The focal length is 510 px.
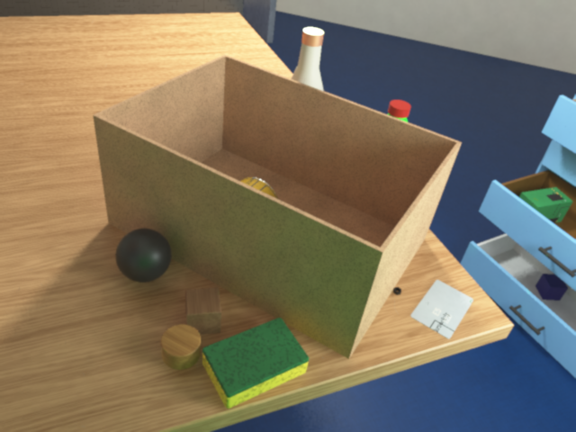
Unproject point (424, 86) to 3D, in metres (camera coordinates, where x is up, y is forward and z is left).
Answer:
(0.678, 2.687, -0.715)

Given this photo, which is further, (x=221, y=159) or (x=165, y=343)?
(x=221, y=159)

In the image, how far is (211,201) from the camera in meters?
0.57

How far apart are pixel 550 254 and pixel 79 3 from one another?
1.32 metres

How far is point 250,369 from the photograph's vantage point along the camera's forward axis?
53.2 centimetres

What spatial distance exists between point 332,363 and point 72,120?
64.3 centimetres

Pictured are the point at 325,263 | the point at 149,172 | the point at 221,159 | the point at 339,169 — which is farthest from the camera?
the point at 221,159

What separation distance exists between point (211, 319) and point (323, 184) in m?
0.32

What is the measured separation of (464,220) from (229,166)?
4.008ft

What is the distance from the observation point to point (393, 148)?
0.71 m

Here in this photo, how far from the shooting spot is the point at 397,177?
2.407 ft

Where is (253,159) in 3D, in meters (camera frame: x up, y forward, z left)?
(0.095, 0.866, 0.059)

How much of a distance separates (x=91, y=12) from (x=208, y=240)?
0.96m

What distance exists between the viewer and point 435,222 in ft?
5.91

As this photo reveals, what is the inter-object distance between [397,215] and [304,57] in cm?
27.1

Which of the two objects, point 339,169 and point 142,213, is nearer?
point 142,213

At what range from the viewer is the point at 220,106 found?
0.83 meters

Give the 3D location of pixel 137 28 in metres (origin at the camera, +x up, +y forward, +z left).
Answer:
(0.467, 1.274, 0.375)

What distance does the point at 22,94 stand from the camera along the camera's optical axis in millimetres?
961

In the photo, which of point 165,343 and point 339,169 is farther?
point 339,169

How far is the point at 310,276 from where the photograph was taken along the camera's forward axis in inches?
21.69

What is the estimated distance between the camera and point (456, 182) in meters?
2.02

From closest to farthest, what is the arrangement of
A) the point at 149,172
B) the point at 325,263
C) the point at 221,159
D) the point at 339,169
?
the point at 325,263 < the point at 149,172 < the point at 339,169 < the point at 221,159
